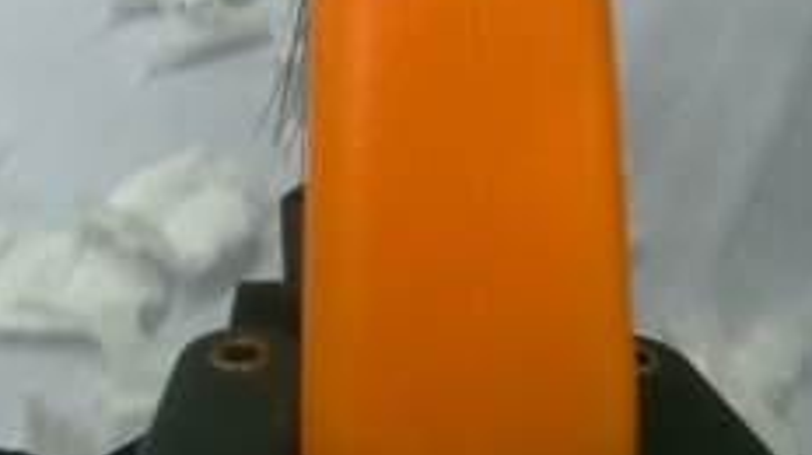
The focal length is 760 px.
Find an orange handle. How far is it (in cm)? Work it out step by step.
Location: (470, 390)
Opposite edges: (306, 245), (624, 245)
Apparent size = 624 - 306 = 318 px
Real size ≈ 2.8 cm
Distance = focal length * real size / apparent size = 760 * 2.8 / 318 = 6.7 cm
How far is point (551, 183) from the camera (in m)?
0.065
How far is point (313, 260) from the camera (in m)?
0.067
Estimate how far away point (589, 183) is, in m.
0.066
